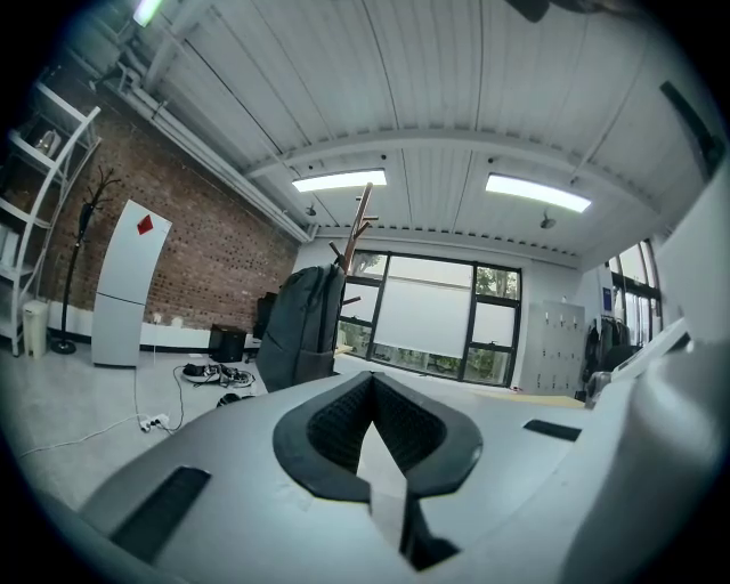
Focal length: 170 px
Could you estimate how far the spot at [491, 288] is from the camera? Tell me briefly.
Roughly 2.67 m.
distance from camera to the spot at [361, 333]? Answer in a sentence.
Its depth is about 3.18 m.
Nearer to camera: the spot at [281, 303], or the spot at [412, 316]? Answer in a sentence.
The spot at [281, 303] is the nearer one.
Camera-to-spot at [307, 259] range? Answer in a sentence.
Its depth is about 3.53 m.
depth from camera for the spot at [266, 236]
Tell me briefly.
Depth: 2.79 m.
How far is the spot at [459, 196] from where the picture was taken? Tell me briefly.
Around 1.88 m.
